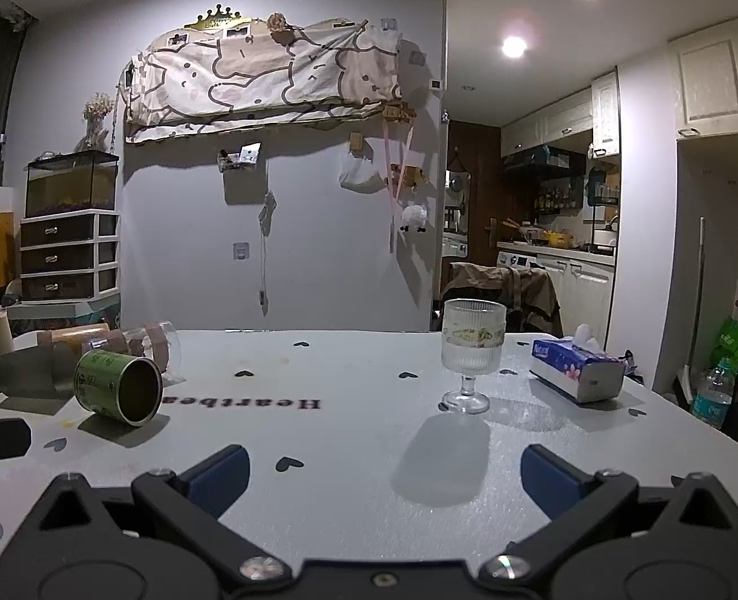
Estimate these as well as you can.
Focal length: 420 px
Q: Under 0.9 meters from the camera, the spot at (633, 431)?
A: yes
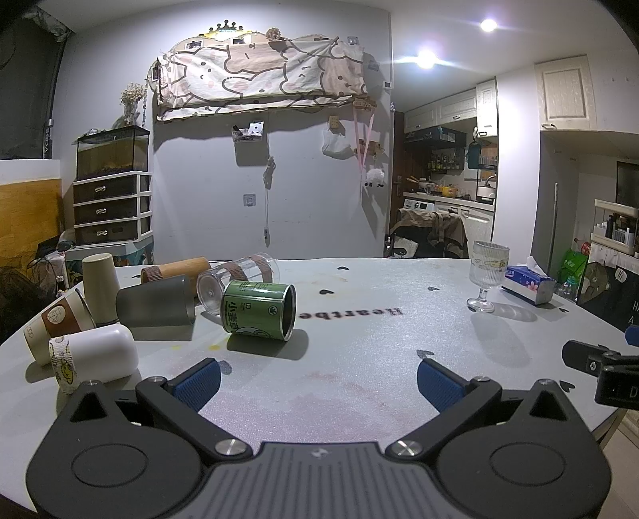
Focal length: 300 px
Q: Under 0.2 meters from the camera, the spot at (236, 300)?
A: no
